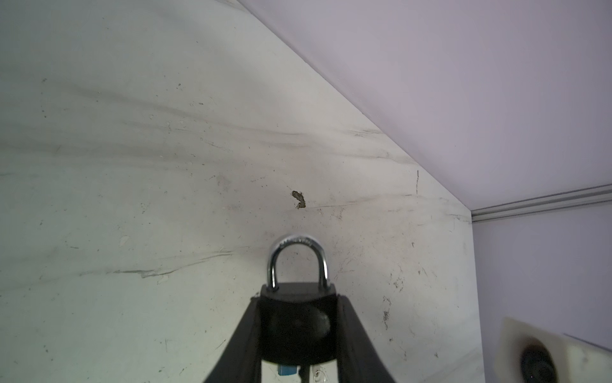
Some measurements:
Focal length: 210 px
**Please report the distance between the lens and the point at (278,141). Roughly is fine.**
Approximately 365 mm.

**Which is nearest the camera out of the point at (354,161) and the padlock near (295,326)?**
The padlock near (295,326) is closer.

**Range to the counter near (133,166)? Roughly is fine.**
Around 248 mm.

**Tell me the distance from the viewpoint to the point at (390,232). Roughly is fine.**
The camera is 455 mm from the point at (390,232).

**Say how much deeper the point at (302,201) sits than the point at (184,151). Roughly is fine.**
Just about 75 mm.

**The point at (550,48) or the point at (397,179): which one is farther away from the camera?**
The farther one is the point at (397,179).

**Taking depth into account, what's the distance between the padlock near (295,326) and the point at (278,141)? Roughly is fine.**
~310 mm

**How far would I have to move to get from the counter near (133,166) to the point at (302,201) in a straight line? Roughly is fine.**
Roughly 229 mm in a straight line.

